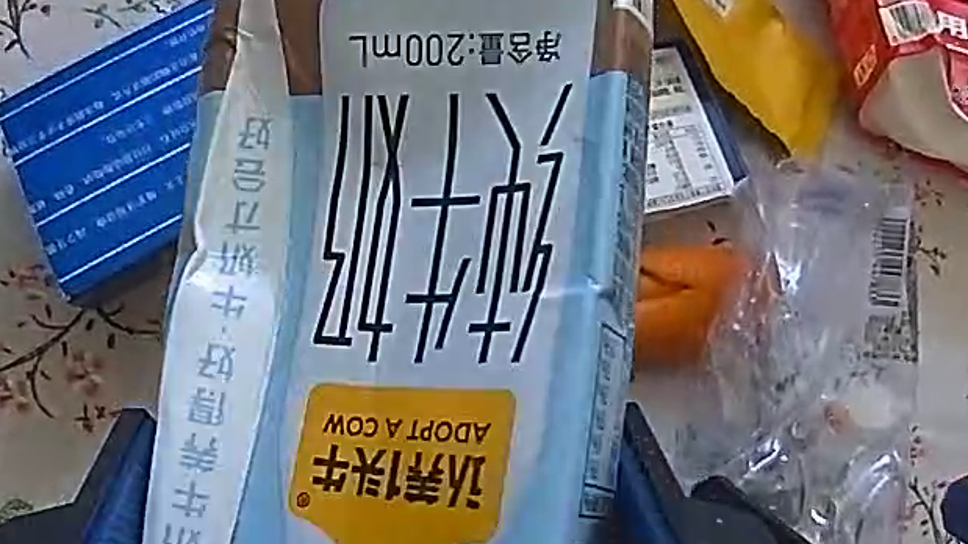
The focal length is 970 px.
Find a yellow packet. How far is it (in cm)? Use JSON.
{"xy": [762, 58], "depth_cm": 33.6}
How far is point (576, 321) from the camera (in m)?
0.097
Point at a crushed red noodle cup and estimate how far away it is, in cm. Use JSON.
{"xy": [901, 44], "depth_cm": 30.1}
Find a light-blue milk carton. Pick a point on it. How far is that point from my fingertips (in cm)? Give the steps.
Where the fingertips would meet: pixel (382, 447), depth ≈ 13.1 cm
Light-blue milk carton: pixel (405, 255), depth ≈ 10.6 cm
Ahead = object depth − fingertip depth = 10.6 − 13.1 = -2.5 cm
Right of the fingertips ≈ 0.3 cm
Down from the fingertips ≈ -2.8 cm
Total distance = √(ahead² + right² + down²) = √((-2.5)² + 0.3² + (-2.8)²) = 3.8 cm
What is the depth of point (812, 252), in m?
0.262
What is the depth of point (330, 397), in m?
0.105
